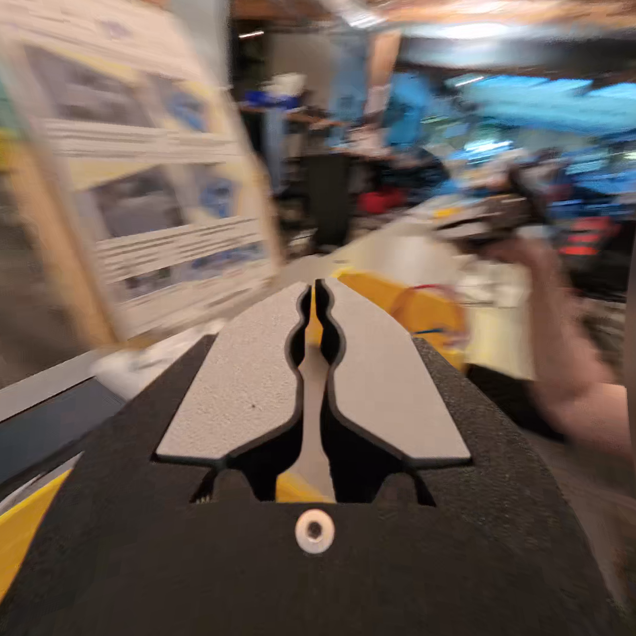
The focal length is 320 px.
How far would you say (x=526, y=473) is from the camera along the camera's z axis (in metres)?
0.063

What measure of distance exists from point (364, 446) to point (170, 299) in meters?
0.397

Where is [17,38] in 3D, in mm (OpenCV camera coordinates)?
(-283, -265, 293)

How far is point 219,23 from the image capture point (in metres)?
4.675

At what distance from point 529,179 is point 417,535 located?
21.01 inches

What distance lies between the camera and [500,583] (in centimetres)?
4.6

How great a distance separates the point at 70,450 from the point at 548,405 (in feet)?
2.274

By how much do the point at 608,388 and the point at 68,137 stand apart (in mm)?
761

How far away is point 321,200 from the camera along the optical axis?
1578 millimetres

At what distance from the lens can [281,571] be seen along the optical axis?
0.154ft

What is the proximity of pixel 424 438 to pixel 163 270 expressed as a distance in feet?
1.332

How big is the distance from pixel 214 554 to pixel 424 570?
0.099 ft

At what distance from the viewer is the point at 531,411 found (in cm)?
55.1

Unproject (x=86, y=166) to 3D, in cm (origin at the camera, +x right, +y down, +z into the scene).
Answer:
(-23.8, -15.8, 32.6)

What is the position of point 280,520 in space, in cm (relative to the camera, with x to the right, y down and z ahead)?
(-0.6, 3.1, 5.2)

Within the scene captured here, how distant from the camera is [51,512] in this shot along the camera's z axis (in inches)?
2.21

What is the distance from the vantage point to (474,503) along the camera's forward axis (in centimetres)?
5.9

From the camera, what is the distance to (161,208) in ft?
1.300
